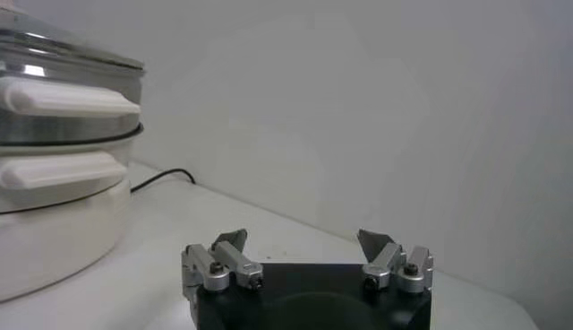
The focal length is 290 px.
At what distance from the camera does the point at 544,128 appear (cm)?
The depth is 41.1 cm.

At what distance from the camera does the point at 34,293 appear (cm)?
The depth is 27.5 cm.

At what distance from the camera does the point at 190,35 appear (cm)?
The depth is 59.7 cm.

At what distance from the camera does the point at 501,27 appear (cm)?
The depth is 41.1 cm.

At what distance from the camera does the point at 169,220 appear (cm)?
The depth is 46.8 cm.

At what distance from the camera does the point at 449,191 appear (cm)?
The depth is 46.7 cm.

